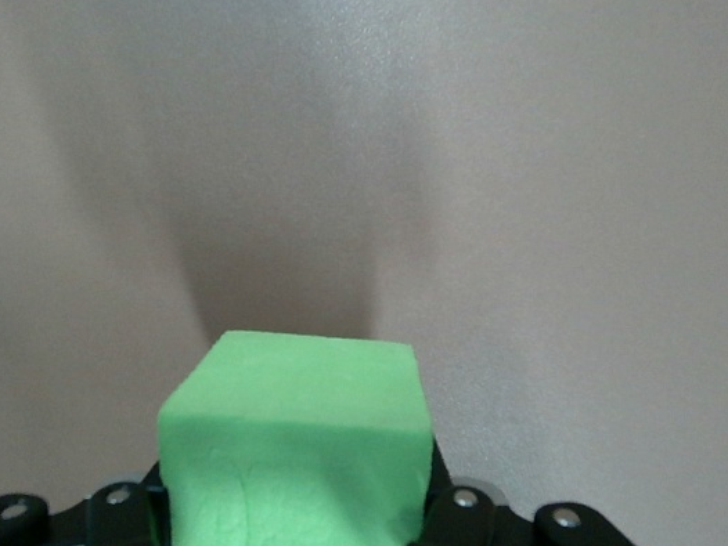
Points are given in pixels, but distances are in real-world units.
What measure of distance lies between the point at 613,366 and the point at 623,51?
0.394 ft

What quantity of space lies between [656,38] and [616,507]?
7.34 inches

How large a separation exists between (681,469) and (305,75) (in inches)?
8.61

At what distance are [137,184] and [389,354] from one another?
0.405 feet

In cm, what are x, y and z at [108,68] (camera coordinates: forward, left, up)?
(20.1, 9.9, 7.9)

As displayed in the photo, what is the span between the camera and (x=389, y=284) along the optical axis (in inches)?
8.41

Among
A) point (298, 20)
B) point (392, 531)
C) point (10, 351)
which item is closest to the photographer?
point (392, 531)

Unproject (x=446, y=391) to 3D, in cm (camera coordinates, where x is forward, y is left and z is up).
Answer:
(22.1, -3.3, -4.8)

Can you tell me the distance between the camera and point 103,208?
211 millimetres

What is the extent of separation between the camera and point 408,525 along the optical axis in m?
0.119

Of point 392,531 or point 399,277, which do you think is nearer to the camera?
point 392,531

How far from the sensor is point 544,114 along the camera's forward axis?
20.0 centimetres

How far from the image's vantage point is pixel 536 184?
0.205 meters

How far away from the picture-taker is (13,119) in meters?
0.205

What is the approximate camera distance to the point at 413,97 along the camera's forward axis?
200 millimetres

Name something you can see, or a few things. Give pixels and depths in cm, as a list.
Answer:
- green cube [296,456]: 11.5 cm

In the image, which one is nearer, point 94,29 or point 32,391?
point 94,29

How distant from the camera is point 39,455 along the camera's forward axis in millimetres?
231
